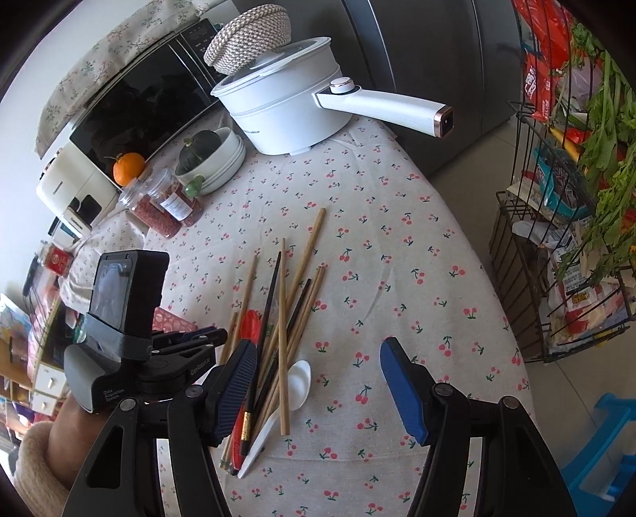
Report the depth value at the point at (216,409). A rough figure will do. Use a full sentence.
Seen from the camera, the point at (216,409) lies at a depth of 67 mm.

Work out how much farther the point at (388,79) lies from the camera than the point at (386,203) does. A rough figure will do. Use a full sentence.
Relative to the point at (386,203), the point at (388,79) is further back by 62 mm.

I'd like to know the distance between the point at (388,79) and the point at (415,92). A rough figure will do. Use a full sentence.
The point at (388,79) and the point at (415,92) sit about 74 mm from each other.

In this image, which is closer: the point at (189,363) or the point at (415,92)? Use a full sentence.
Comparing how far the point at (189,363) and the point at (415,92) are from the camera, the nearer is the point at (189,363).

What's the distance to the point at (462,151) from the camera position? A rough figure will do. Use a full sentence.
Relative to the camera, the point at (462,151) sits at a depth of 641 mm.

In this picture, how far from the camera is the point at (361,216)? A rough figure will do. Use a full sentence.
From where the picture was taken, the point at (361,216) is about 297 mm away.

what's the real distance the point at (386,203) to the point at (462,151)
A rough figure will do. Use a full sentence.
The direct distance between the point at (386,203) and the point at (462,151) works out to 627 mm.

